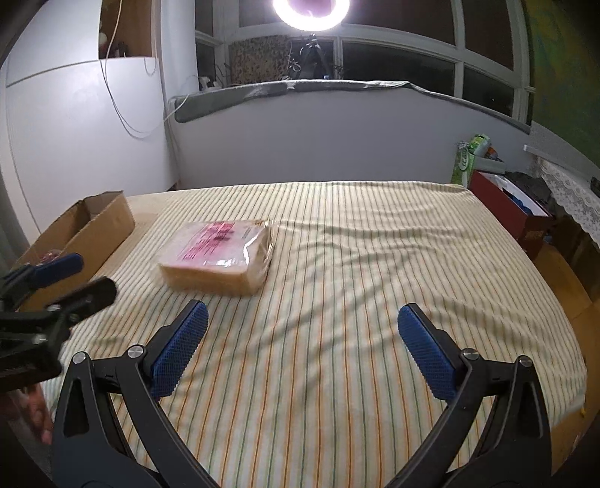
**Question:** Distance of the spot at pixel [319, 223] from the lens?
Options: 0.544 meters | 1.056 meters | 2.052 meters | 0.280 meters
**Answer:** 0.280 meters

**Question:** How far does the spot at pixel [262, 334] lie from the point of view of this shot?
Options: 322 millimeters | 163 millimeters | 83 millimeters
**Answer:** 163 millimeters

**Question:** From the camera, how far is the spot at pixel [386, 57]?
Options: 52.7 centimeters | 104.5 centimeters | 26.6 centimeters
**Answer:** 104.5 centimeters

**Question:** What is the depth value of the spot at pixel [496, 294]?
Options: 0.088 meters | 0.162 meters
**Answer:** 0.162 meters

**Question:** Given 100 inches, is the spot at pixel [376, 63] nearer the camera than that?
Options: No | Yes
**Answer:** Yes

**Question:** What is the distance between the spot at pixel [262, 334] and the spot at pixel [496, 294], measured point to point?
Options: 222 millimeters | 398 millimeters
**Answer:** 222 millimeters

